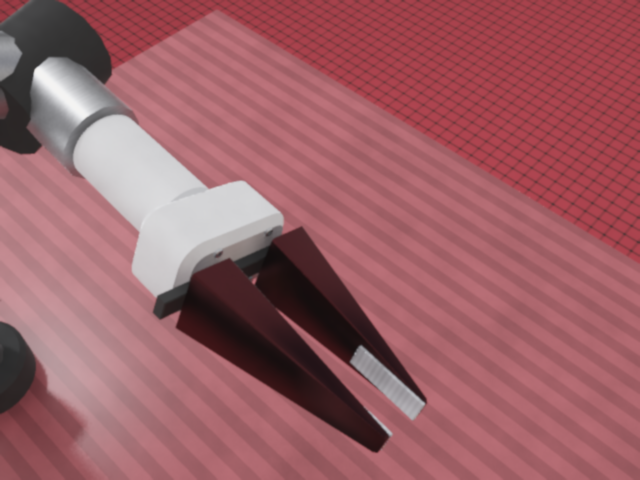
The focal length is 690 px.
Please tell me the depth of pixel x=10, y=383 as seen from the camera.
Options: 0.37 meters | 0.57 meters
0.57 meters
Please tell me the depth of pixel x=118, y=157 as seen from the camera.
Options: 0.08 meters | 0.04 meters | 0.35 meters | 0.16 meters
0.35 meters
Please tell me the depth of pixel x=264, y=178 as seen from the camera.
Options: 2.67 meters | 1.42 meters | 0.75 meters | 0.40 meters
0.75 meters
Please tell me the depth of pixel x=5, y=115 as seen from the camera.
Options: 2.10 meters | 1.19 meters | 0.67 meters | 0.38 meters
0.38 meters
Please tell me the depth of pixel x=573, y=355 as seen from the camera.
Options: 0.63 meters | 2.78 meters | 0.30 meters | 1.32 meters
0.63 meters
